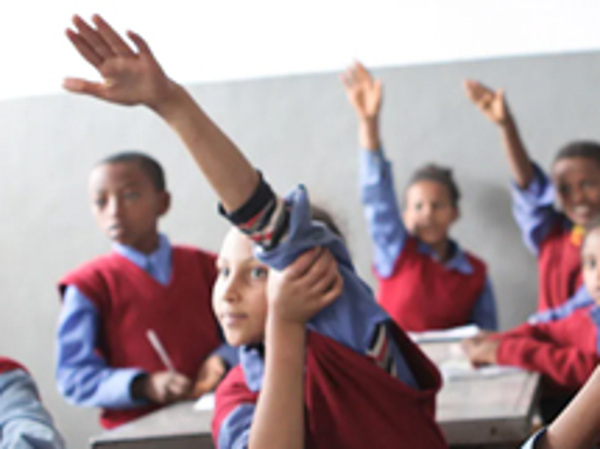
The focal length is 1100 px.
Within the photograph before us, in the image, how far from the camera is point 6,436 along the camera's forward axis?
1823 mm

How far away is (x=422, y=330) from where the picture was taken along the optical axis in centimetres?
402

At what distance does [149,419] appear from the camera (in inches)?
104

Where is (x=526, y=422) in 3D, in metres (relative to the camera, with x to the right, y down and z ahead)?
(0.43, 0.38, 2.09)

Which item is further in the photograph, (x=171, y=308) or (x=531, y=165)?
(x=531, y=165)

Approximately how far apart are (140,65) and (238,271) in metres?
0.45

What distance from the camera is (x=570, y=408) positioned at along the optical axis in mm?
1115

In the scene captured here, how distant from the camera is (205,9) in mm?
4667

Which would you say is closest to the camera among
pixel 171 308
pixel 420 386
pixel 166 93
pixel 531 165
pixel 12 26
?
pixel 166 93

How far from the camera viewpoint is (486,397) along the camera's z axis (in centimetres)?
235

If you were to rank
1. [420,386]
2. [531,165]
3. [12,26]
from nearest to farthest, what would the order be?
1. [420,386]
2. [531,165]
3. [12,26]

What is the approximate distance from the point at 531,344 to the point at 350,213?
1.77 meters

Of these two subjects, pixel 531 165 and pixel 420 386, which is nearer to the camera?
pixel 420 386

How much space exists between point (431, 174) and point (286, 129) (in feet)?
2.48

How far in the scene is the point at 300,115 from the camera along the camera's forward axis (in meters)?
4.57

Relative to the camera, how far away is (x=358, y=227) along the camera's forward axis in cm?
446

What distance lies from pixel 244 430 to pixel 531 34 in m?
2.89

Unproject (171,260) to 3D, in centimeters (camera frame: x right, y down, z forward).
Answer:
(-39, 11, 357)

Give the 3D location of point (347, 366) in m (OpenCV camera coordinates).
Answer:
(0.08, 0.22, 1.75)

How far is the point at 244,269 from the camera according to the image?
6.09ft

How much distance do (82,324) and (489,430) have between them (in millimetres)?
1699

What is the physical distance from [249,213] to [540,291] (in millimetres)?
2753

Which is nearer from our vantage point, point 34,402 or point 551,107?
point 34,402
